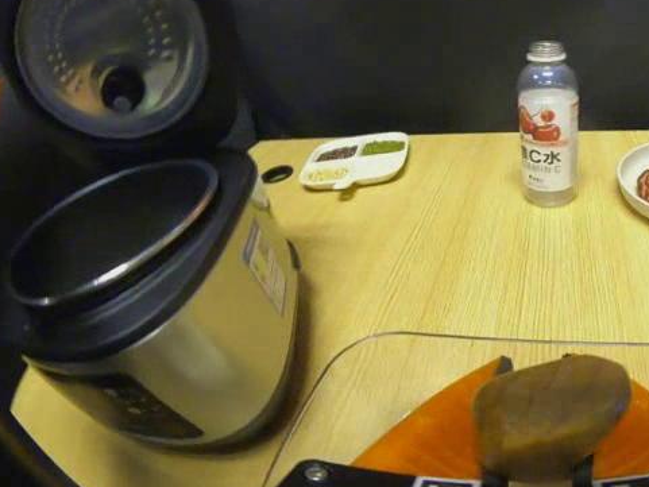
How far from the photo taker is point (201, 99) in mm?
320

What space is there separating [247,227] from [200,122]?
11.8 cm

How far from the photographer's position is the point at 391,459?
3.84 inches

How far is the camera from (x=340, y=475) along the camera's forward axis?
87 mm

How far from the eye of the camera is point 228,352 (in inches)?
9.98

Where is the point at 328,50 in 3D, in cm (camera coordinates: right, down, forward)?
(-1.9, -38.8, 73.6)

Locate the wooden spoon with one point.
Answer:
(549,413)

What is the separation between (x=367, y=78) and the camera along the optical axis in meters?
0.740

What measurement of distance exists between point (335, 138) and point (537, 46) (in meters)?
0.484

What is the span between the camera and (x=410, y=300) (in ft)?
1.232

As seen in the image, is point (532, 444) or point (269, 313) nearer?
point (532, 444)

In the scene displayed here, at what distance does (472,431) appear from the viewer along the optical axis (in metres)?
0.103

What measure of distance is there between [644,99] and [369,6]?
0.501 metres

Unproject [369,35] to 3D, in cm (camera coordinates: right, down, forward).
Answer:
(5.0, -39.8, 67.6)

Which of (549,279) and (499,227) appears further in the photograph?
(499,227)

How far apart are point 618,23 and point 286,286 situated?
23.77 inches

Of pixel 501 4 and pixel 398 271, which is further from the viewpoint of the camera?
pixel 501 4

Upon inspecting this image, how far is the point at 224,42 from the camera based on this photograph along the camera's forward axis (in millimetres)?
290
